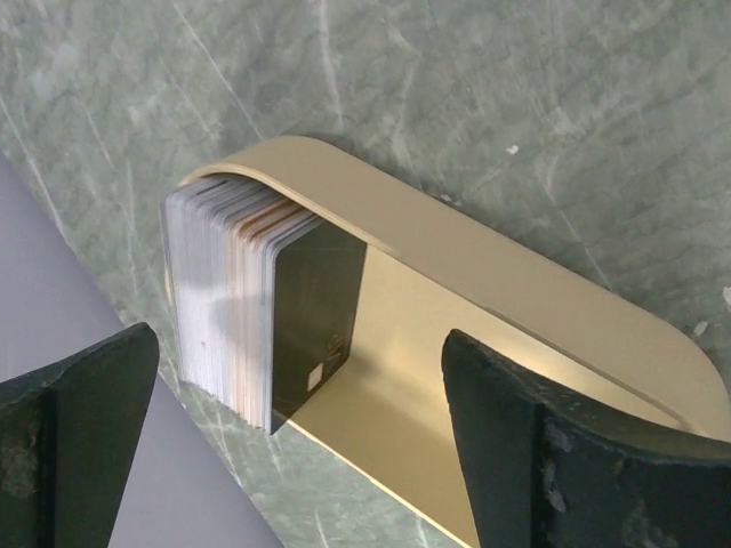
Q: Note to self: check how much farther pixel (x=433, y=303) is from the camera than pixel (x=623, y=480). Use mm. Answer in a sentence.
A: The depth of pixel (x=433, y=303) minus the depth of pixel (x=623, y=480) comes out to 123 mm.
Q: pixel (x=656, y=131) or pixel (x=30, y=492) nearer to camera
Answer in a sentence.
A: Between pixel (x=30, y=492) and pixel (x=656, y=131), the nearer to the camera turns out to be pixel (x=30, y=492).
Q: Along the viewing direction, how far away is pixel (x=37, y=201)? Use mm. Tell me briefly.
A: The depth of pixel (x=37, y=201) is 292 mm.
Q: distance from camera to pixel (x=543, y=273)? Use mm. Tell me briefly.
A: The image puts pixel (x=543, y=273) at a depth of 150 mm.
